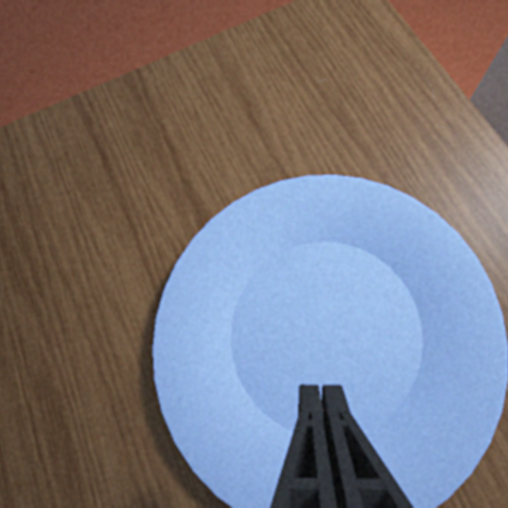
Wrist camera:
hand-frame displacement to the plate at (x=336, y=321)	1.9cm to the right, 0.6cm up and 11.0cm forward
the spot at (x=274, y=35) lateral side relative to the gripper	left
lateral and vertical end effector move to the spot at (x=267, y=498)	2.5cm to the left and 8.7cm down
